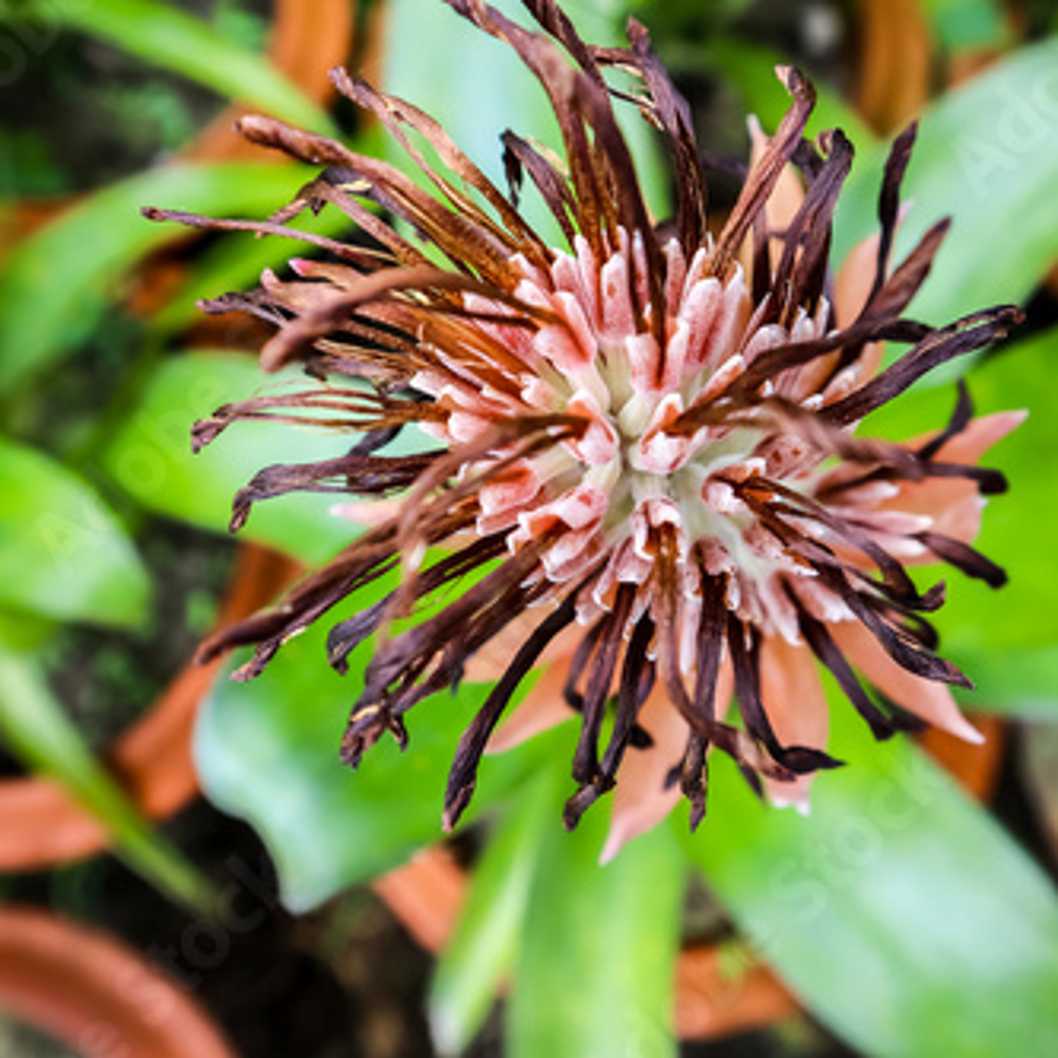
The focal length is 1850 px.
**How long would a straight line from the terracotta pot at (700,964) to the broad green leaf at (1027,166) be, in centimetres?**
Somewhere around 21.3 cm.

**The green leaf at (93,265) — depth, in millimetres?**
Maybe 472 mm.

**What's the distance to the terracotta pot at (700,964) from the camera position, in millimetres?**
That's 469 mm.

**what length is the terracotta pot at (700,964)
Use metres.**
It's about 0.147 m long.

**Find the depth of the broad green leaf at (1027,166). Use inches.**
15.7 in.

